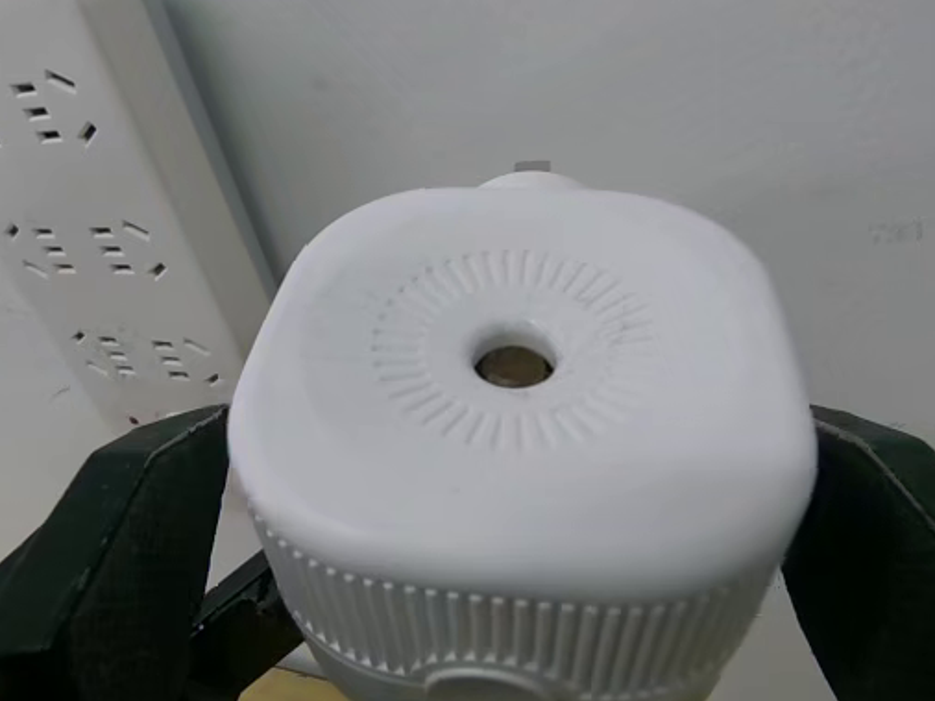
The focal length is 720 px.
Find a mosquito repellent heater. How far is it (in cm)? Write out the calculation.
Pixel: (522, 437)
Edge pixels: (236, 392), (792, 528)
Size in pixels = √((792 - 236)² + (528 - 392)²) = 572 px
Physical size ≈ 5.5 cm
Depth = focal length × physical size / size in pixels = 720 × 5.5 / 572 = 6.9 cm
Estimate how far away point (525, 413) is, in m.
0.072
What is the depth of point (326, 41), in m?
0.182
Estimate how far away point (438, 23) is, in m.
0.170
